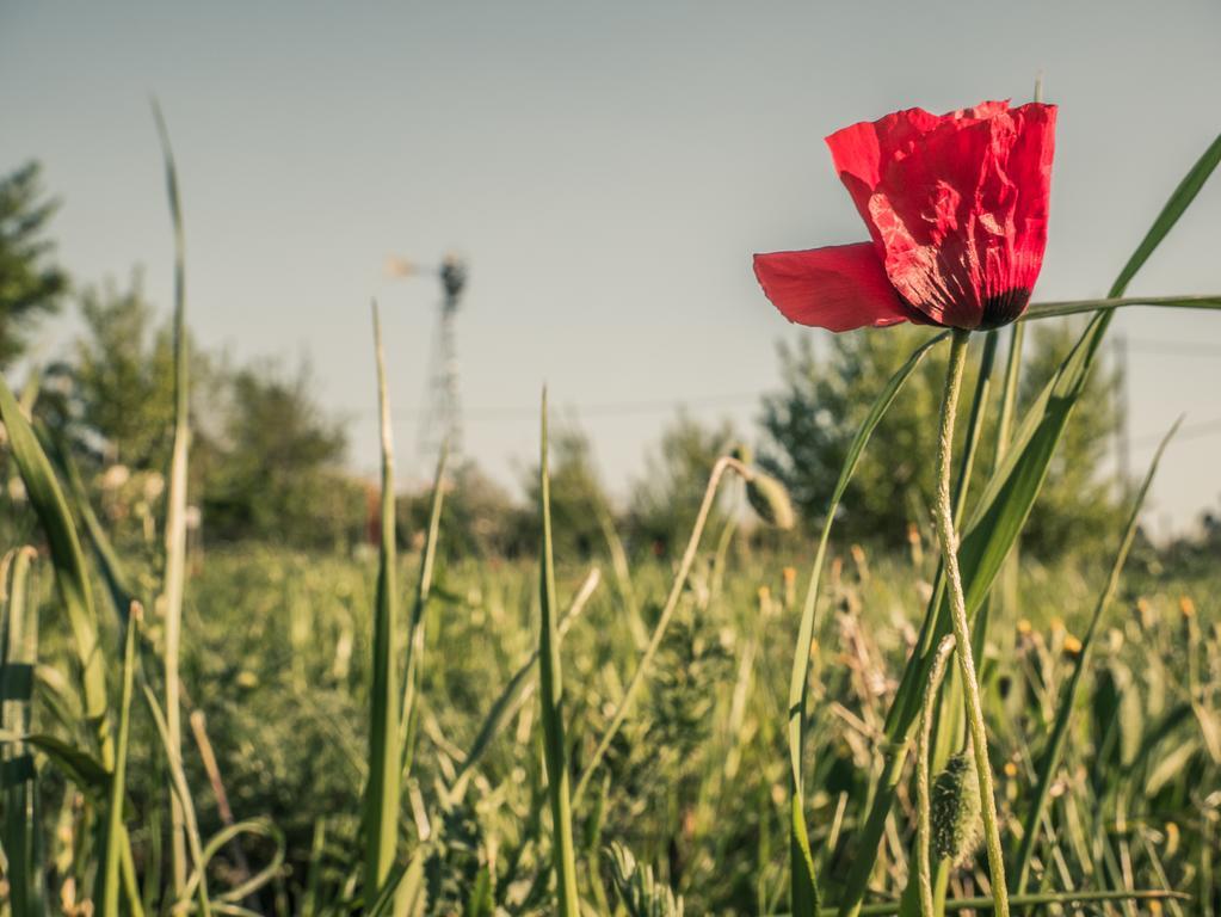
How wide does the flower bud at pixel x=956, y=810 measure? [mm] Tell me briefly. 10mm wide.
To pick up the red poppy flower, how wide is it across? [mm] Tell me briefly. Maybe 63mm.
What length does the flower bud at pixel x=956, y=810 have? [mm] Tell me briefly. About 23mm.
